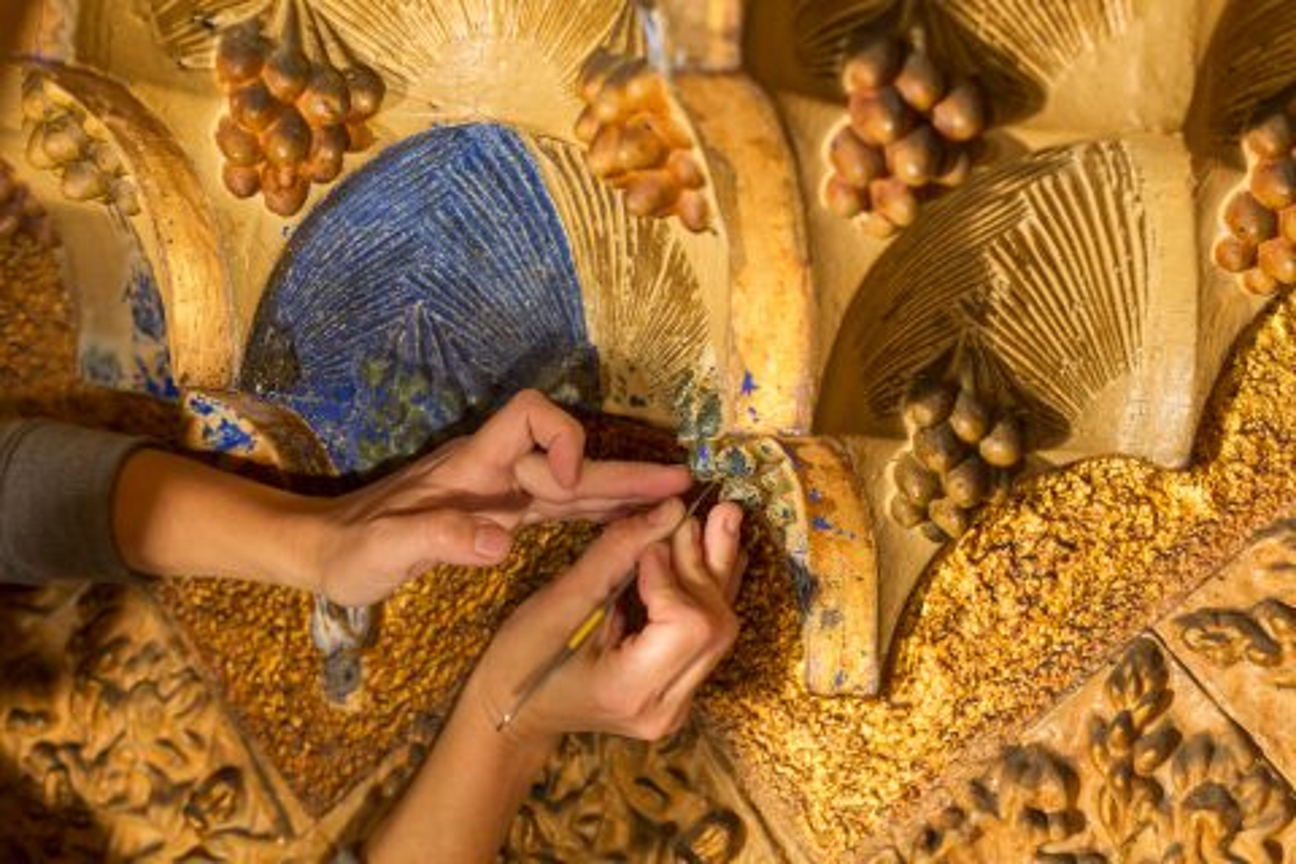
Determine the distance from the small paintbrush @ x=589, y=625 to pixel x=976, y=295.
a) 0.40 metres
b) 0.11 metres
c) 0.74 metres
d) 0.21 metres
d)
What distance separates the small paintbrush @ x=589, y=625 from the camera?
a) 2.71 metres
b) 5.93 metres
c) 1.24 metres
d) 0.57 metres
c)
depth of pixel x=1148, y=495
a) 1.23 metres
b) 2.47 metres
a)
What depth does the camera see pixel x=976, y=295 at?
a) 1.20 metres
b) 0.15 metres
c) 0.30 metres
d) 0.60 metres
a)
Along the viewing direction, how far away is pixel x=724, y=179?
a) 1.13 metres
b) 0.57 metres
a)
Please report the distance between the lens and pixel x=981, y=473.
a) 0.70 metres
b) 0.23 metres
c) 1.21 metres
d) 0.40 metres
c)
